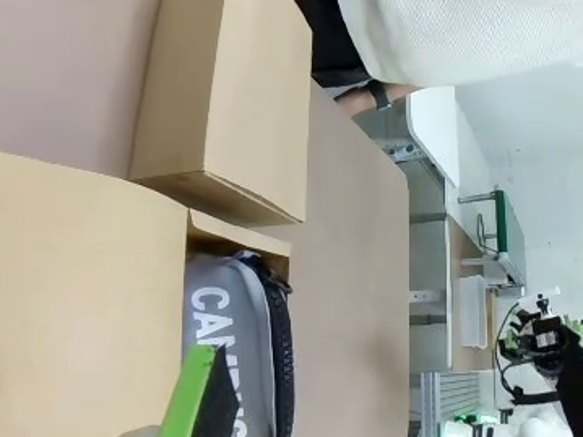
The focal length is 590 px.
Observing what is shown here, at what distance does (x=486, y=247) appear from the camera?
2346 millimetres

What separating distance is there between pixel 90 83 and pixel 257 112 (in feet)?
0.537

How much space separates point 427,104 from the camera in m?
1.667

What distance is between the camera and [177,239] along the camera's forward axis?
447 mm

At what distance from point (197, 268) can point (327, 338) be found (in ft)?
1.240

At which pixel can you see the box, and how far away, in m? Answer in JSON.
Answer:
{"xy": [59, 322], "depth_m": 0.339}

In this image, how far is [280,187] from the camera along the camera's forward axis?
59.2 cm

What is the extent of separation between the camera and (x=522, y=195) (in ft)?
11.738

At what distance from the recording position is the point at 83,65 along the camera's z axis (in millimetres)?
478

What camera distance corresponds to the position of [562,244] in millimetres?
3359

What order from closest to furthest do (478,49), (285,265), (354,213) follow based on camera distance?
(285,265) < (478,49) < (354,213)

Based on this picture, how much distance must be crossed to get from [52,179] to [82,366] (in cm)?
11.6

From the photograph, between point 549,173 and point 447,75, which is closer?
point 447,75

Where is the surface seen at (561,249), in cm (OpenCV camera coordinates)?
(165.0, 20.0, 335.8)

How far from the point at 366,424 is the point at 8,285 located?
0.799 meters

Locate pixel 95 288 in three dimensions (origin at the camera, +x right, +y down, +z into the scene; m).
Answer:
(-0.129, 0.045, 0.369)

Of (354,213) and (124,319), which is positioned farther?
(354,213)

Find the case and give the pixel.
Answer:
(229,363)

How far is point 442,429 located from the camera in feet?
6.567
